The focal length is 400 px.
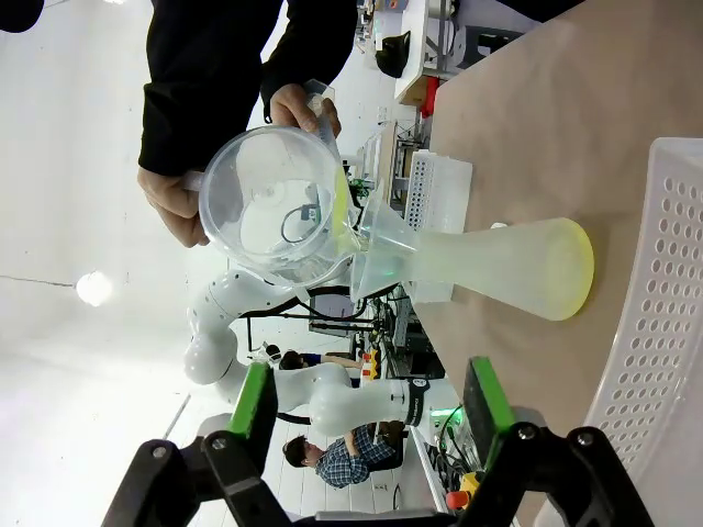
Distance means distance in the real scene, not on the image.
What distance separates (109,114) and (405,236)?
182.06 inches

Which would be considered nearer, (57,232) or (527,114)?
(527,114)

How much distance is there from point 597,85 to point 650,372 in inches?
11.14

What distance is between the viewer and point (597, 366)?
1.019 ft

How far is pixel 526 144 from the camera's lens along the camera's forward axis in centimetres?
47.9

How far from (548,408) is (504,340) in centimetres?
14.5

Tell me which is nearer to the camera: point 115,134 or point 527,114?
point 527,114

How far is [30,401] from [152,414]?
127.7 cm

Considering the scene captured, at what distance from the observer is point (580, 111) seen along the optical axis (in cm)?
35.4

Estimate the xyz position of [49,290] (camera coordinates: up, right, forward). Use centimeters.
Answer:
(-25.4, -375.0, 392.9)

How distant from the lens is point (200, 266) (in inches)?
173.98

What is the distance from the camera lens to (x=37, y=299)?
3.777m

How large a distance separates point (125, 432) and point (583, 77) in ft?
12.178

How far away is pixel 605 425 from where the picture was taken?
0.700ft

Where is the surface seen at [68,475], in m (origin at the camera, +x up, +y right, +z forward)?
(-1.585, -2.187, 2.206)

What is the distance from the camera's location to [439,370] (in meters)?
2.383

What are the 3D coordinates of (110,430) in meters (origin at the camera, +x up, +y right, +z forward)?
(-1.392, -2.098, 2.806)

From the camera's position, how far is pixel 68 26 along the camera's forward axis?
3132 mm

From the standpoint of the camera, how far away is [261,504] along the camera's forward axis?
0.263 feet

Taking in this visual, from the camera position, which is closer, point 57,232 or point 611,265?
point 611,265

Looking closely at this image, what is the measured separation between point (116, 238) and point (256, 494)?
4868 millimetres

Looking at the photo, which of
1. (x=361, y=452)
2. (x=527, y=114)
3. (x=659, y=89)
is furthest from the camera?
(x=361, y=452)

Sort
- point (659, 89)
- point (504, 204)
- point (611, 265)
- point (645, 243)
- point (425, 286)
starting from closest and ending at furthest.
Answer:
point (645, 243) < point (659, 89) < point (611, 265) < point (504, 204) < point (425, 286)
